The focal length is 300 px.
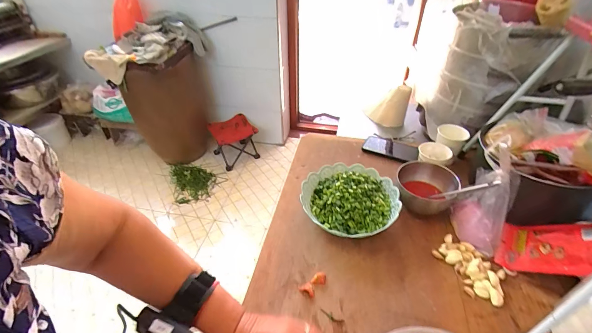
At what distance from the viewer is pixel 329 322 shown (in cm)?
49.2

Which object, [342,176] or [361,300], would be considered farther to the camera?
[342,176]

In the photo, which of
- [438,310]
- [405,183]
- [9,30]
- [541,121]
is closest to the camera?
[438,310]

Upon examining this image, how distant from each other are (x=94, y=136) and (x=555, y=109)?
2.569 m

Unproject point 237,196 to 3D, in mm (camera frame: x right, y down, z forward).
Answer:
(-353, 183, 1810)

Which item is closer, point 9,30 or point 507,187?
point 507,187

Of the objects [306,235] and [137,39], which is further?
[137,39]

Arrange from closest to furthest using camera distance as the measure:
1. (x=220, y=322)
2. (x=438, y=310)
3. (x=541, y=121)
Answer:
(x=220, y=322)
(x=438, y=310)
(x=541, y=121)

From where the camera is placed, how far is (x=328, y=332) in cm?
48.1

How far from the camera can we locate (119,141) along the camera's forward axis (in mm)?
2097

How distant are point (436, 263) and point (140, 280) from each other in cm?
49.9

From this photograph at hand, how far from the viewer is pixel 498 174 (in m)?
0.557

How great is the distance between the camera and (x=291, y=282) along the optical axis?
54.2cm

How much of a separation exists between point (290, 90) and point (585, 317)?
1.991 meters

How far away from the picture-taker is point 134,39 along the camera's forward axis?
5.081 feet

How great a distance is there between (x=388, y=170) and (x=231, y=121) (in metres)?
1.489

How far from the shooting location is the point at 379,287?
0.526 m

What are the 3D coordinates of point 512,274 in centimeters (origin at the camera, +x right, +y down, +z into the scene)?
(38.8, 19.4, 53.6)

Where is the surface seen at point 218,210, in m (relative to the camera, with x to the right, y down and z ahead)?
(-0.452, 0.258, 1.733)

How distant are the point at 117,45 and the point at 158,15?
27.3cm

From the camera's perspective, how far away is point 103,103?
1913mm

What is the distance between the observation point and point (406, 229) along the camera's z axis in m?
0.622

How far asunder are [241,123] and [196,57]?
1.676 ft
